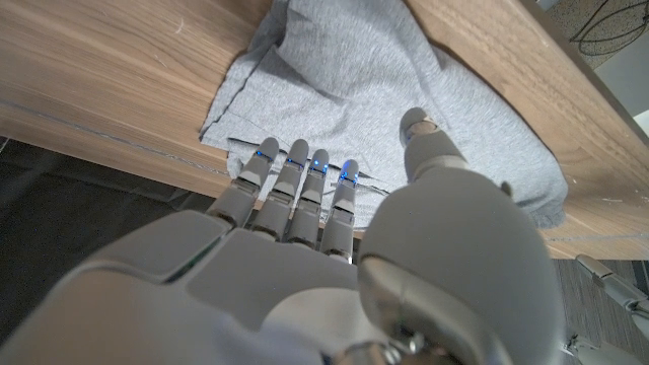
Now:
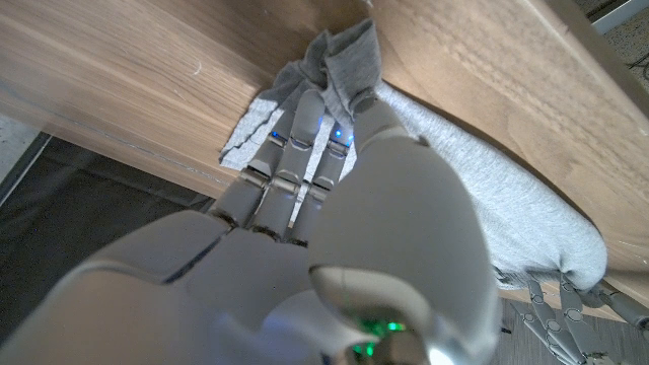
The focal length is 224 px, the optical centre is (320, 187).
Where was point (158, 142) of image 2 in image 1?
[135, 125]
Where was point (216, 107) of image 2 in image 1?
[198, 71]
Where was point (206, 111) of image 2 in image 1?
[187, 76]
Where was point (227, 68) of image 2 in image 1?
[209, 22]
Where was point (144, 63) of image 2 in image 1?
[124, 26]
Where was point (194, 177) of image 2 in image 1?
[173, 167]
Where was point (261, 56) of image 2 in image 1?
[241, 4]
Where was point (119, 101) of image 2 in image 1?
[93, 78]
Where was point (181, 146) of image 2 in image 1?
[160, 126]
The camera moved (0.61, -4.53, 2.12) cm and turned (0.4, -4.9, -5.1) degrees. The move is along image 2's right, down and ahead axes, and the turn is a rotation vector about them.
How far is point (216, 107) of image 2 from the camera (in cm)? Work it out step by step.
Same point in image 1: (198, 71)
Lens distortion: small, but non-square pixels can throw off triangulation
Estimated depth ≈ 21.3 cm
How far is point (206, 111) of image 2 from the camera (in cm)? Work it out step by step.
Same point in image 1: (187, 76)
Lens distortion: small, but non-square pixels can throw off triangulation
Estimated depth ≈ 22.4 cm
